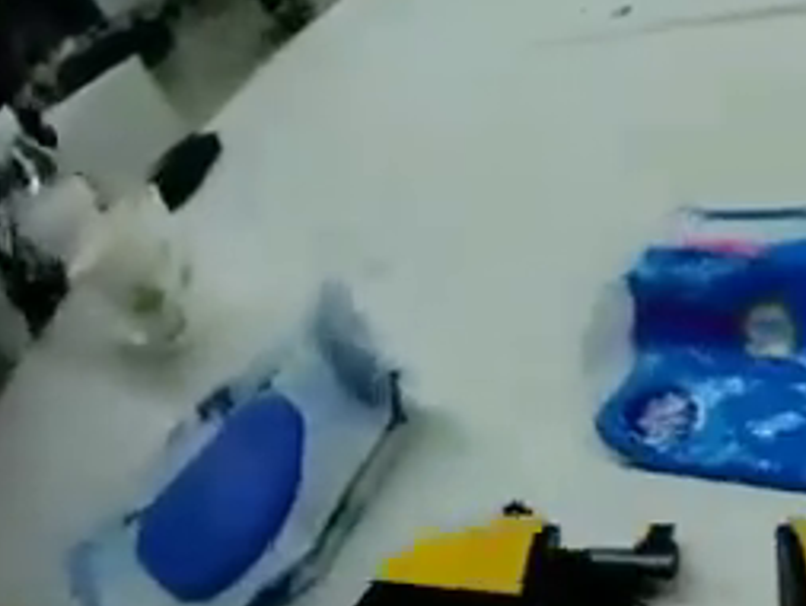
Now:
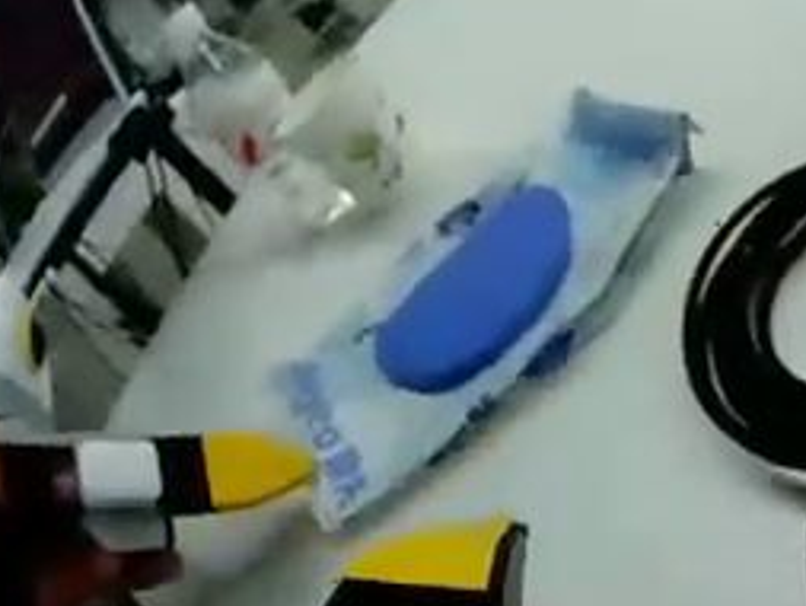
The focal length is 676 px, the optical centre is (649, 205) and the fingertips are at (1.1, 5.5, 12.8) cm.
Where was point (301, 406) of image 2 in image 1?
[75, 589]
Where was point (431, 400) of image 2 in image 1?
out of view
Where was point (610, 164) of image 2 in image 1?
[338, 390]
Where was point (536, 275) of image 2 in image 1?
[267, 502]
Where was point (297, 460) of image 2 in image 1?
out of view
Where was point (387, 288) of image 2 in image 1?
[150, 473]
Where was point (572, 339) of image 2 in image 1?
[288, 587]
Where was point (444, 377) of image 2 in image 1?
[189, 590]
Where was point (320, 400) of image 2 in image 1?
[90, 586]
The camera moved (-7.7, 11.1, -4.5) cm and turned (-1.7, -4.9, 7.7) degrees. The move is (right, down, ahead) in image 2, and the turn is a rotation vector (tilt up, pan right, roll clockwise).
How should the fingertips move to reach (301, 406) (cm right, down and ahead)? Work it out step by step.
Match in image 1: (75, 589)
Lens distortion: too large to triangulate
Depth ≈ 26.2 cm
Right of the camera ≈ -15.5 cm
Down from the camera ≈ 8.9 cm
Offset = (right, down, depth) - fingertips = (-15.5, 8.9, 26.2) - (1.1, 5.5, 12.8) = (-16.6, 3.4, 13.4) cm
Is that point where the fingertips would close? no
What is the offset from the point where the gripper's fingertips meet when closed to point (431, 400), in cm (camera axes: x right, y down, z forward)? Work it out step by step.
Match in image 1: out of view, so can't triangulate
Depth ≈ 25.1 cm
Right of the camera ≈ -8.7 cm
Down from the camera ≈ 7.8 cm
Offset = (right, down, depth) - fingertips = (-8.7, 7.8, 25.1) - (1.1, 5.5, 12.8) = (-9.8, 2.3, 12.3) cm
Is that point where the fingertips would close? no
